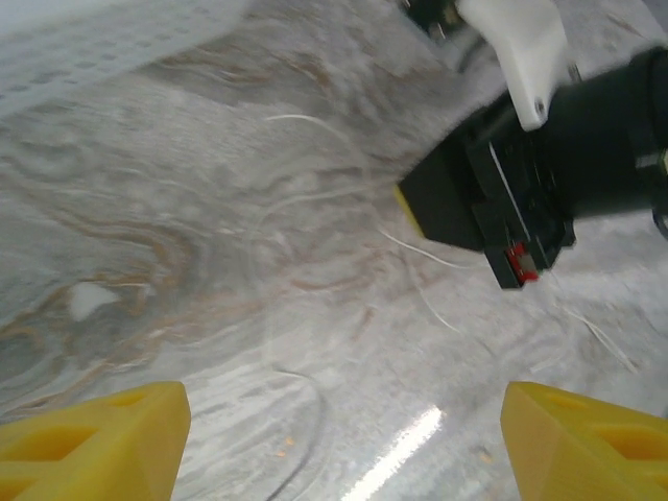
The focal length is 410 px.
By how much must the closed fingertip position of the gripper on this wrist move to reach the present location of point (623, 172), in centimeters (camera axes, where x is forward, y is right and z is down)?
(4.6, 9.6, -6.2)

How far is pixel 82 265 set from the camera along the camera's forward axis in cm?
20.9

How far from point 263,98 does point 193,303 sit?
0.137 metres

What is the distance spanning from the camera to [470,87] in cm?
32.2

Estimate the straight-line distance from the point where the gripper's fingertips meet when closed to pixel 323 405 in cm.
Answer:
14.6

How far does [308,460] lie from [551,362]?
0.591 feet

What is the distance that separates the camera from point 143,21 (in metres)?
0.227

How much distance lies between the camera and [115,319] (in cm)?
20.7

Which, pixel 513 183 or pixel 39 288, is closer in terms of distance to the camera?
pixel 513 183

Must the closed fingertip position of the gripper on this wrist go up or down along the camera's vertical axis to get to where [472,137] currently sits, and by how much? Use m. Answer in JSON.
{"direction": "up", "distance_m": 0.081}

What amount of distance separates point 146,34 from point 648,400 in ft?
1.378

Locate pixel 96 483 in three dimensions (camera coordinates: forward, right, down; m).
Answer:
(0.062, -0.037, 0.036)

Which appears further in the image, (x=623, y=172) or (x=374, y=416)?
(x=374, y=416)

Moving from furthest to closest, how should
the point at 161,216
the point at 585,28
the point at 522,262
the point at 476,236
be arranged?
1. the point at 585,28
2. the point at 161,216
3. the point at 476,236
4. the point at 522,262

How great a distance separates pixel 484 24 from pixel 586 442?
13.6 cm

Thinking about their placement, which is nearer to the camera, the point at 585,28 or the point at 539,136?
the point at 539,136

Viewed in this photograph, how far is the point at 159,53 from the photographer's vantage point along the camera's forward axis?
0.797 feet

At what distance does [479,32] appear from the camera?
0.147 meters

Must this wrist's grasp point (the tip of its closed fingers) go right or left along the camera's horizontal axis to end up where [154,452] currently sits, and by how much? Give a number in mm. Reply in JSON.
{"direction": "left", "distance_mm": 38}

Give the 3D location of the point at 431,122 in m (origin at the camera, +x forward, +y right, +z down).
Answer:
(0.302, 0.068, -0.095)

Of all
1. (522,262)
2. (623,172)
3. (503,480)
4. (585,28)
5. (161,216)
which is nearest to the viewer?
(623,172)

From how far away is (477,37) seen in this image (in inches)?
5.87

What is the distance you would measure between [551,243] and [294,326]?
14.0 centimetres

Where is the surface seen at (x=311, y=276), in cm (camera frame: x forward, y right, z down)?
(24.5, -1.6, 1.5)

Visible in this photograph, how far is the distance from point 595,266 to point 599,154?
0.212 metres

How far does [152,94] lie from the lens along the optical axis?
242mm

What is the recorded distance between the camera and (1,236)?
0.200 metres
